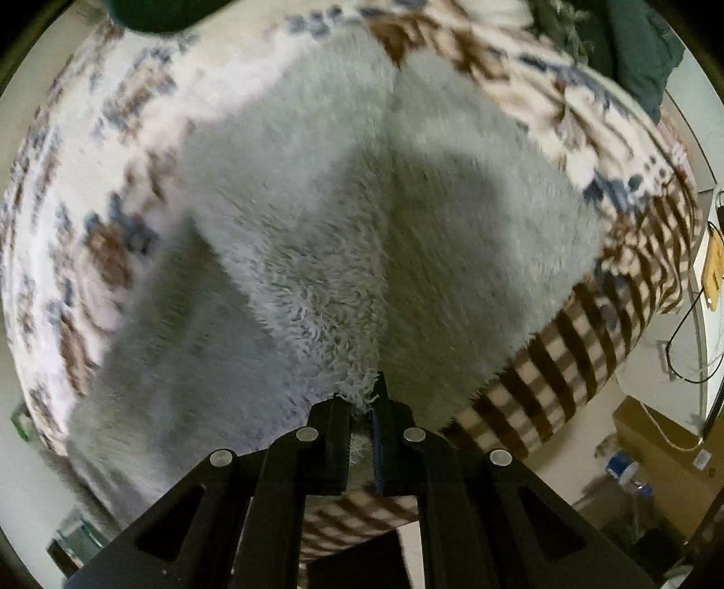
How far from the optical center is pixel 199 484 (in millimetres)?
46

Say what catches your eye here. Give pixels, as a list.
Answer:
- black cable [677, 326]
- pants [340, 217]
